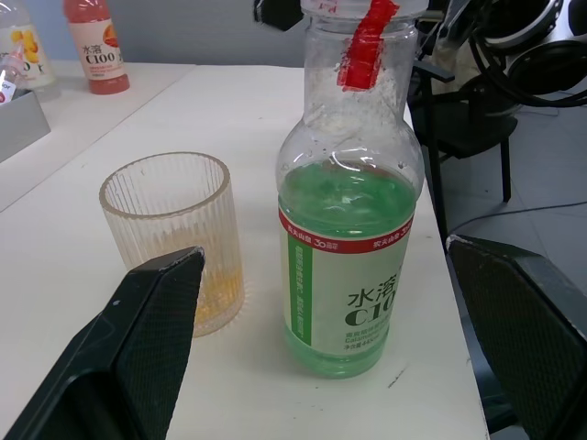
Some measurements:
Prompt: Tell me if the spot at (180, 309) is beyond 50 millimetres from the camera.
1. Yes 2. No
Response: 1

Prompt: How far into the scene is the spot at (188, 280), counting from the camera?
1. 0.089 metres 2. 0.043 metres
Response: 1

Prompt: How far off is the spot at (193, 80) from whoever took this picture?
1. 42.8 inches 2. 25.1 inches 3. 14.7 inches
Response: 2

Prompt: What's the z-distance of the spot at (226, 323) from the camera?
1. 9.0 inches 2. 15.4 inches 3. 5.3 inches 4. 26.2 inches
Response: 1

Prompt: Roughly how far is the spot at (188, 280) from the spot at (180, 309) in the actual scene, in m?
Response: 0.009 metres.

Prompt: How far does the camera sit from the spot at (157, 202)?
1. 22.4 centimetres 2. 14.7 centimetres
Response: 1

